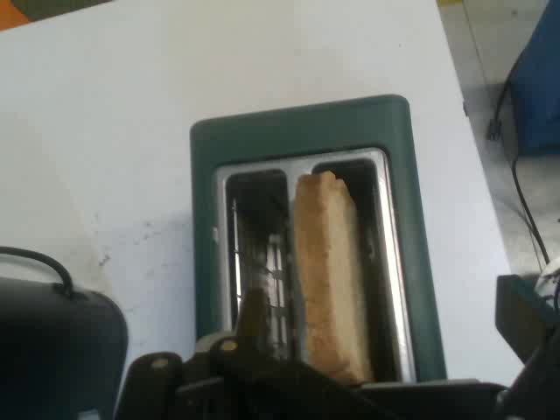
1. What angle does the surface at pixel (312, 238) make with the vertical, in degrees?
77
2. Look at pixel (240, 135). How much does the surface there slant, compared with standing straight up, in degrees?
88
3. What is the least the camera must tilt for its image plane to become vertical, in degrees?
73
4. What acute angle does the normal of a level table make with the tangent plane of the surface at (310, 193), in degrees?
58
